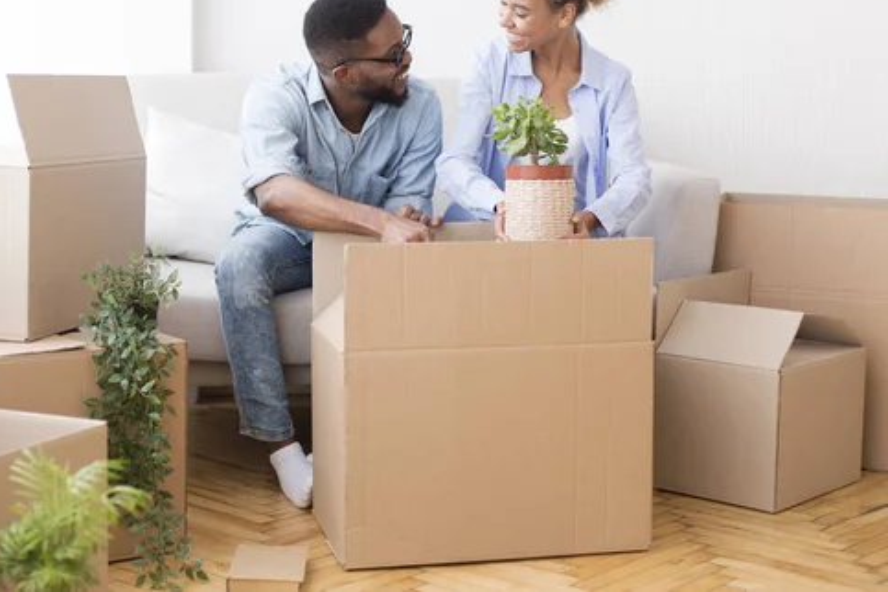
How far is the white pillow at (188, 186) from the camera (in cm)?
292.0
